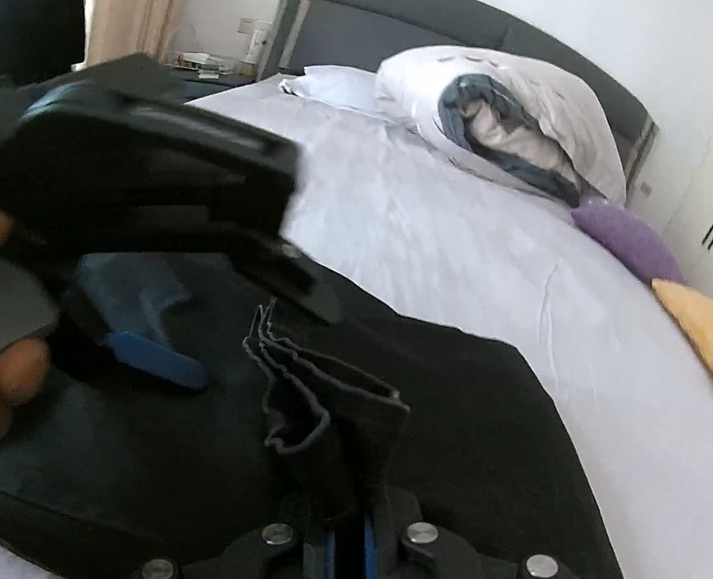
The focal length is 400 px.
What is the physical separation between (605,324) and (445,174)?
0.471m

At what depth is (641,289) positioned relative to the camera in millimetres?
746

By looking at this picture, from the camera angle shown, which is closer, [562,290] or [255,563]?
[255,563]

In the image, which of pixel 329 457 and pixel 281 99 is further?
pixel 281 99

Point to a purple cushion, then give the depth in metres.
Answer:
(629, 241), 0.844 metres

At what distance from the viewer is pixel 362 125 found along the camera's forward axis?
100.8 centimetres

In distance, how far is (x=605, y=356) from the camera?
1.322ft

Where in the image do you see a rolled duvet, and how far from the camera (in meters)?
(504, 116), 0.936 meters

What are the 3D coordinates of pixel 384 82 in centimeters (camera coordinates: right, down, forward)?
(9.5, -67.6, 114.4)

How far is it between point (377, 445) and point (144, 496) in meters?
0.100

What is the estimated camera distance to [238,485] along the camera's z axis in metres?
0.138

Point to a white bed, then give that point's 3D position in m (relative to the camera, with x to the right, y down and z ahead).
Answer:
(440, 245), at (0.102, -0.055, 0.472)

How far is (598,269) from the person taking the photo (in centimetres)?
69.4

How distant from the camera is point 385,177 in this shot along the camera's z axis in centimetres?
63.7

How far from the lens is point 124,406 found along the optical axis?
15.0 centimetres

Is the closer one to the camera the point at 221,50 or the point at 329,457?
the point at 329,457

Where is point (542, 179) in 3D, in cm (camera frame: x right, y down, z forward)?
(54.6, -34.4, 104.6)

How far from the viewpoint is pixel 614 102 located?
1636 millimetres

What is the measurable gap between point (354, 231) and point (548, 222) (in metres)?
0.607

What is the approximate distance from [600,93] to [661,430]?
2046mm
